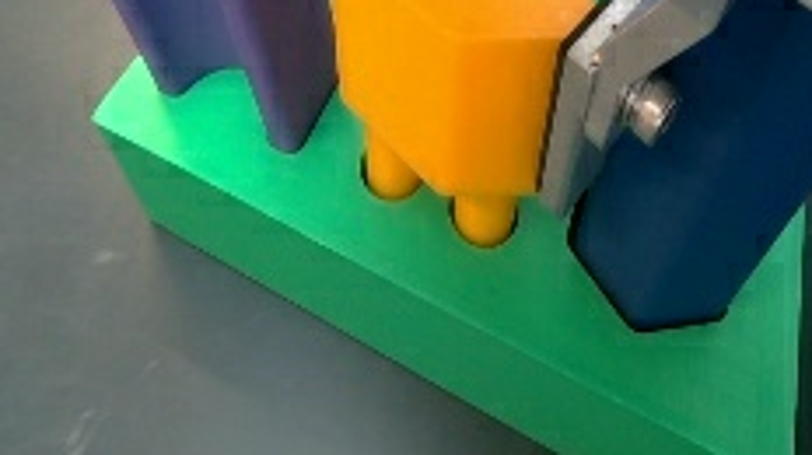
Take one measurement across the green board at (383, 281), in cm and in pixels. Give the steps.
Real size ~ 22.8 cm
Edge pixels: (158, 223), (795, 387)
Apparent size = sqrt((795 - 158)**2 + (387 - 223)**2) = 658 px
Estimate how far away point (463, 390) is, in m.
0.19
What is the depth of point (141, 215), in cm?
23.1
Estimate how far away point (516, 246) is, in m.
0.17
